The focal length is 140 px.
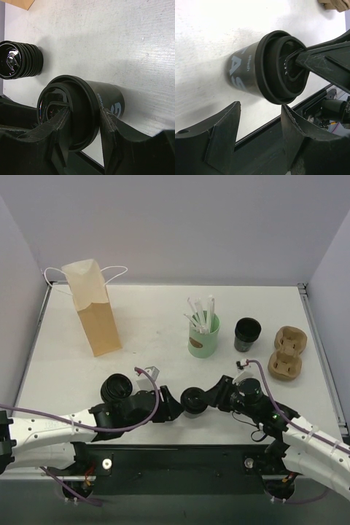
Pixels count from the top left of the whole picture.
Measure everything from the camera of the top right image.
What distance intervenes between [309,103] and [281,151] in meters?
0.145

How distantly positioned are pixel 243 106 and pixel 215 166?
17.4cm

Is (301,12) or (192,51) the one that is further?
(301,12)

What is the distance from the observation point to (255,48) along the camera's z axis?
162mm

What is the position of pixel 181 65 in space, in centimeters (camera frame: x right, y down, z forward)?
(-10.6, -2.8, 18.9)

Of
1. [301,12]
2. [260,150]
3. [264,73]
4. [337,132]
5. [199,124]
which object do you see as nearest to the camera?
[199,124]

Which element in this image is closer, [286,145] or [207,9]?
[286,145]

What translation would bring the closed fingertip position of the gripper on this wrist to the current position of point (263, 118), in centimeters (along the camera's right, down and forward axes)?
(0.5, 4.4, 13.7)

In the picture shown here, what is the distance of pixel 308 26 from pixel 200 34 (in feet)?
0.924

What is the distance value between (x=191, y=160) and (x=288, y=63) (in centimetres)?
13.6

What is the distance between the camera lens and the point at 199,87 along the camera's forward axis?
0.670 feet

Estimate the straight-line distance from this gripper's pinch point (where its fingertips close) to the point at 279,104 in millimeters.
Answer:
27

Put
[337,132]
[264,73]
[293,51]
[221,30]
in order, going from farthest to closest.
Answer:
[337,132] → [221,30] → [293,51] → [264,73]

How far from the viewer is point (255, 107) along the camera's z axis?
27.2 cm

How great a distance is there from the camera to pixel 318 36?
40.8 centimetres

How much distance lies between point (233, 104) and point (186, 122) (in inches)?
4.07

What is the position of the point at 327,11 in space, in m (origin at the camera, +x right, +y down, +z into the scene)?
(0.201, -0.234, 0.438)

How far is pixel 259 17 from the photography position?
26.8cm

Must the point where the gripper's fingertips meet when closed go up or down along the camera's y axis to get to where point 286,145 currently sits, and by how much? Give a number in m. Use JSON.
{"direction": "down", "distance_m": 0.024}

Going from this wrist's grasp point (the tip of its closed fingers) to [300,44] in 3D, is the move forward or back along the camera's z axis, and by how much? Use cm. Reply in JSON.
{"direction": "forward", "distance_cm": 2.3}

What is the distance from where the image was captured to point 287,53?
0.538ft

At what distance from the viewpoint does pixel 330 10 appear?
0.450 meters

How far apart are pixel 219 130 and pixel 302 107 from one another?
0.312 m

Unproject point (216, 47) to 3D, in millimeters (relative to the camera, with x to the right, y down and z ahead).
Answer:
(-70, -60, 218)

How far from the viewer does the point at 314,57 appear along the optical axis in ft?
0.564

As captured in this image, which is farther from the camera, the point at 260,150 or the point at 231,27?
the point at 260,150

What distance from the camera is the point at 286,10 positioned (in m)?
0.316
